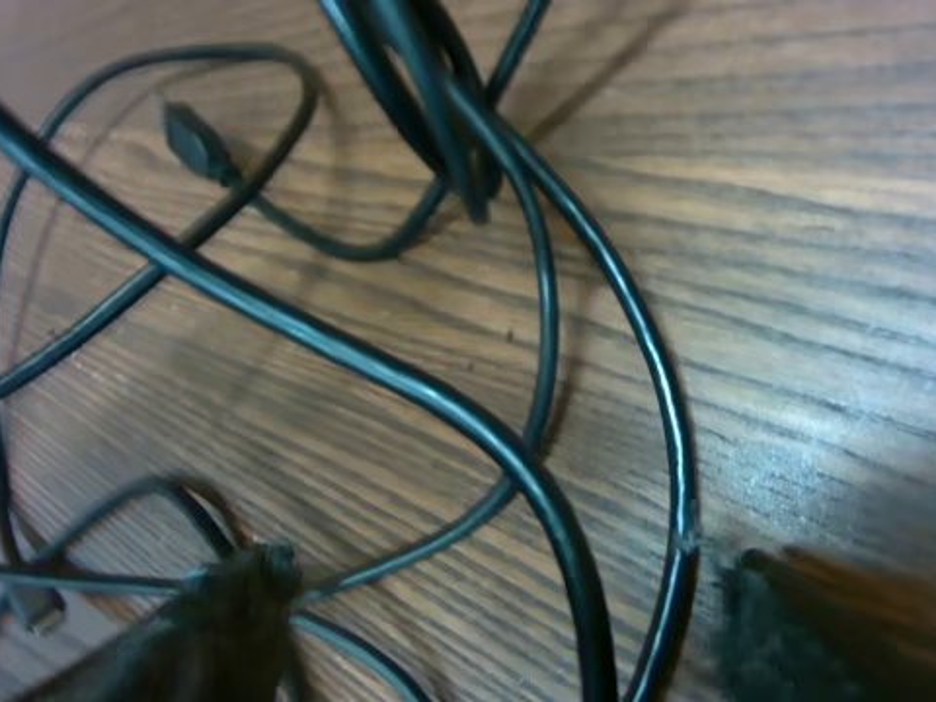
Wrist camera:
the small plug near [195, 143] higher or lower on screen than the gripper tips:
higher
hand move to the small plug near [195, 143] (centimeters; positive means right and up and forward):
-10, 5, 13
